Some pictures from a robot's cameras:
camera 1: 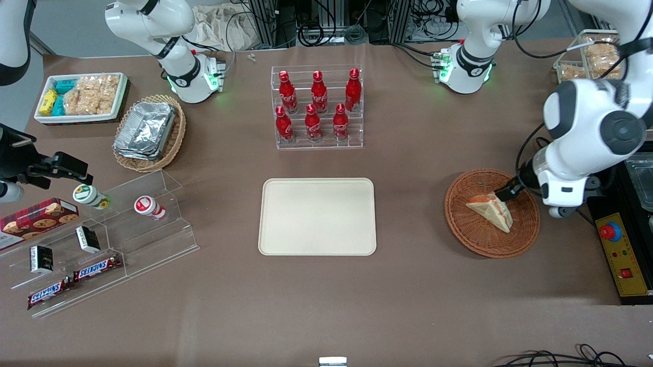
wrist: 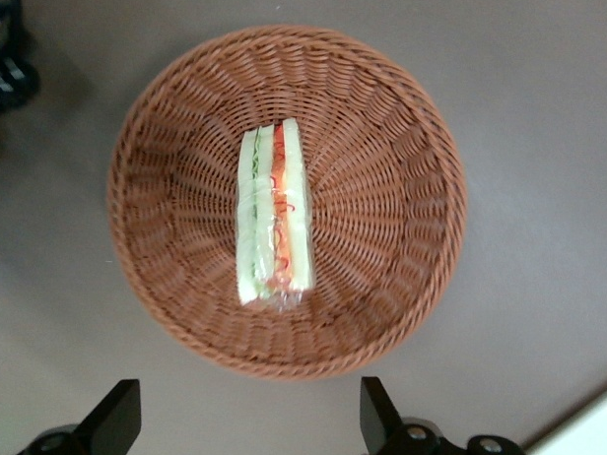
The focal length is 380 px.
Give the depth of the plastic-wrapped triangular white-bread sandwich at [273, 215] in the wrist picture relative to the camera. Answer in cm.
26.6

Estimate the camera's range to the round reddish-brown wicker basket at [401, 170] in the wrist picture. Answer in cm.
33.8

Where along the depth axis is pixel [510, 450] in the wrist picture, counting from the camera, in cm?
9.3

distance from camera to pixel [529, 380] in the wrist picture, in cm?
38.4

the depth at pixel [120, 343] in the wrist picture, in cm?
40.6

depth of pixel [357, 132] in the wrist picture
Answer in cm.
33.0

